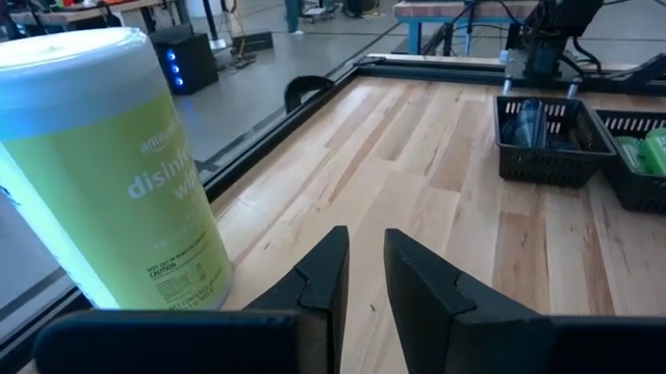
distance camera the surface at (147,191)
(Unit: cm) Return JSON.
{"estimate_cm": 20.1}
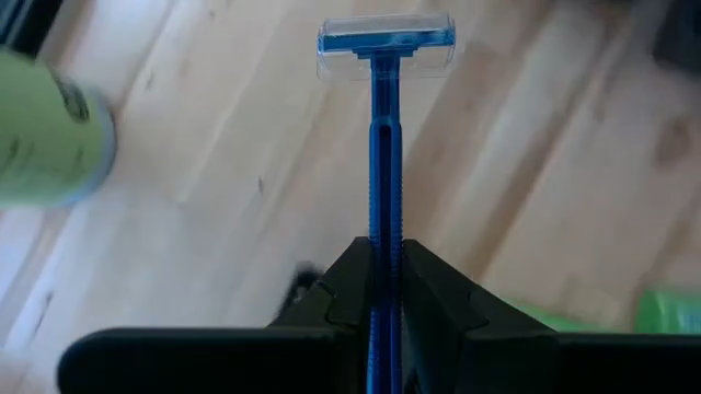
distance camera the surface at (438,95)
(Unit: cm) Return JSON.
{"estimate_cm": 25.7}
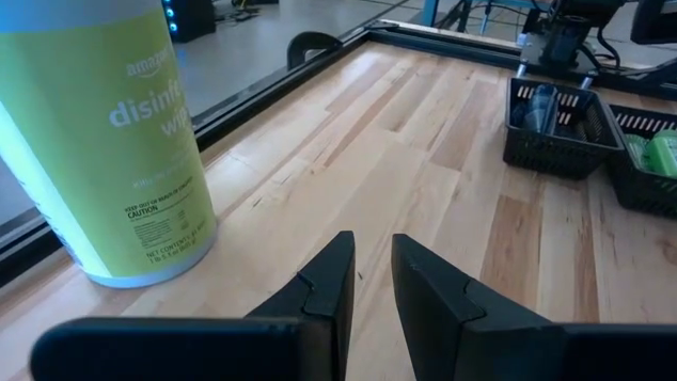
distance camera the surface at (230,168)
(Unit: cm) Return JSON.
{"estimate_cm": 38.1}
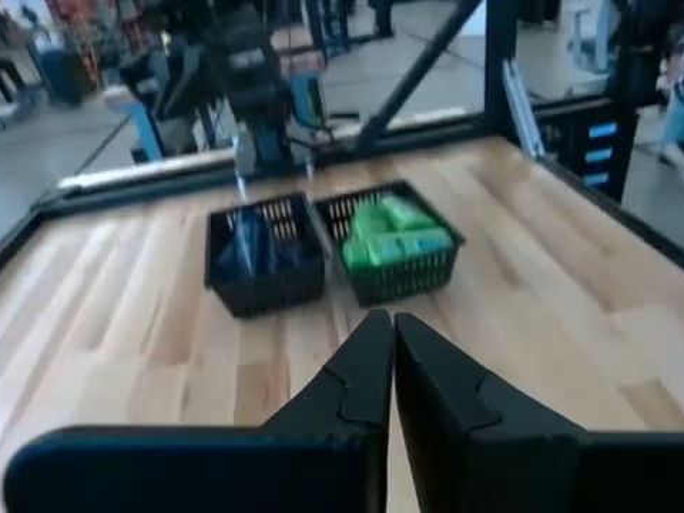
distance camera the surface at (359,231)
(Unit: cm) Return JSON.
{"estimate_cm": 44.4}
